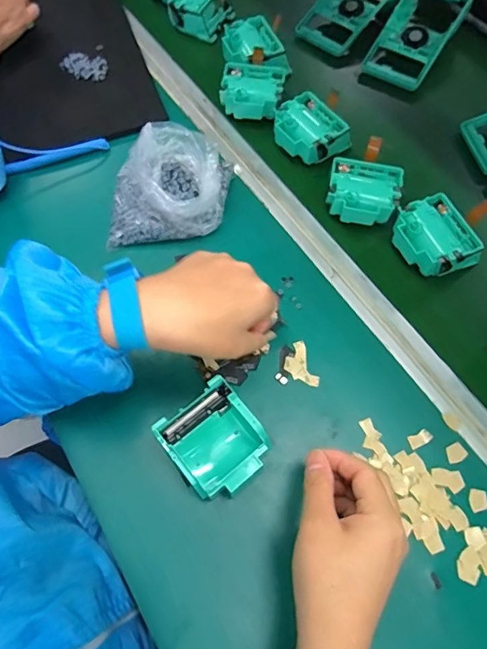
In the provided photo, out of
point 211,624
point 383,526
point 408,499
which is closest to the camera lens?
point 383,526

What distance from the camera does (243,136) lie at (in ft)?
1.86

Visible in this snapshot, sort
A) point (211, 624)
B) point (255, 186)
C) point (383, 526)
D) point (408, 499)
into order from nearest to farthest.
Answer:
point (383, 526) < point (211, 624) < point (408, 499) < point (255, 186)

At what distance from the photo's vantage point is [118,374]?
1.131 ft

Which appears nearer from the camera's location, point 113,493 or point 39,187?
point 113,493

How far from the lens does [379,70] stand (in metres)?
0.62

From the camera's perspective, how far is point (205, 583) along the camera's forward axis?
14.35 inches

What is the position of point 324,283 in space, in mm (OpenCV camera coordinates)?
(82, -42, 477)

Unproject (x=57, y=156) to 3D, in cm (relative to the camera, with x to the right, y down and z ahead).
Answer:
(-22.2, -20.0, 53.0)

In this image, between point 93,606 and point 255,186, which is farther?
point 255,186

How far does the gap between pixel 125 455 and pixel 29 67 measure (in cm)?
52.7

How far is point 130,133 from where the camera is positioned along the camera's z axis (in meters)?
0.55

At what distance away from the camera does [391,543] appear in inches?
11.64

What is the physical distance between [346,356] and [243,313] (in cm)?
14.4

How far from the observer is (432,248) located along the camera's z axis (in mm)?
466

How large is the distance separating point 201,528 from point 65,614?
131 millimetres

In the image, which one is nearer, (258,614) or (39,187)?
(258,614)

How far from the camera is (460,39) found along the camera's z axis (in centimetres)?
65.1

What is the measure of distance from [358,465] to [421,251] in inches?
9.10

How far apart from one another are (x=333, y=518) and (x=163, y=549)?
0.16m

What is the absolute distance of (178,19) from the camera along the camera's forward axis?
63.9 cm

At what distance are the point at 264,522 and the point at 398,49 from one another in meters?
0.62

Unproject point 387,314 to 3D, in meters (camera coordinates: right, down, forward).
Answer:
(0.141, -0.010, 0.463)
